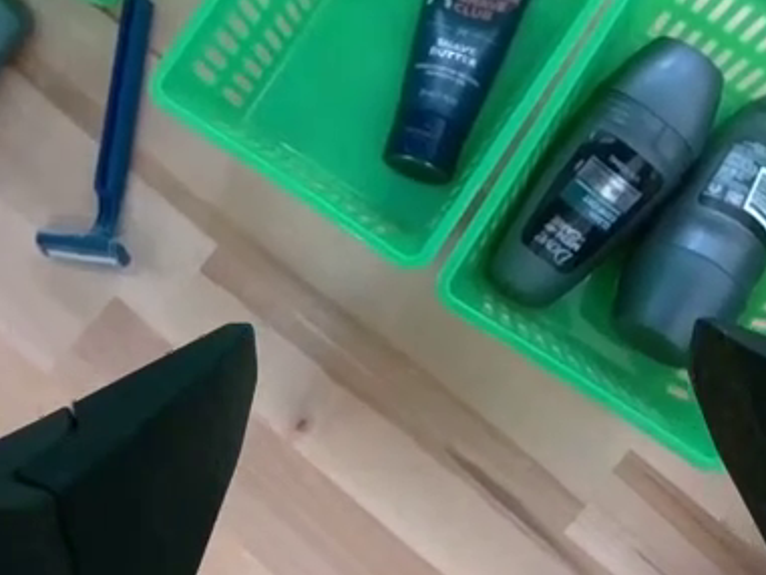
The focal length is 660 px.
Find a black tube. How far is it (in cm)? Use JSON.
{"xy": [461, 29], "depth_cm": 25.8}
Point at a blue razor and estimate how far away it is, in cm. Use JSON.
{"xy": [109, 127], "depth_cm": 26.9}
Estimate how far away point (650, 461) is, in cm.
26.7
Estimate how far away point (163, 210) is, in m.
0.275
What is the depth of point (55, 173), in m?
0.276
